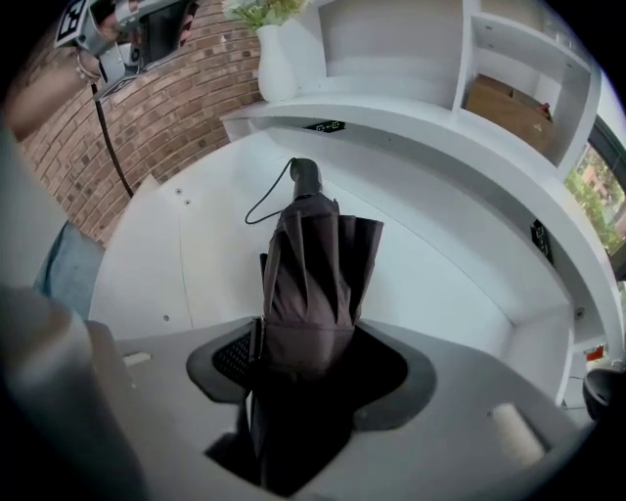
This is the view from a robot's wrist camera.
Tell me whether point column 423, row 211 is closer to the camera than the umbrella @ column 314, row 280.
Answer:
no
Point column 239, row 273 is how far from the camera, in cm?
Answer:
17.0 cm
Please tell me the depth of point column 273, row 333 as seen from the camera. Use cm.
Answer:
7.9 cm
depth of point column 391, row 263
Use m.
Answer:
0.160 m
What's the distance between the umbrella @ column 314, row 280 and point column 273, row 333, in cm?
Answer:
4.0 cm
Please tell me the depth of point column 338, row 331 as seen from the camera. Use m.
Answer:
0.076 m
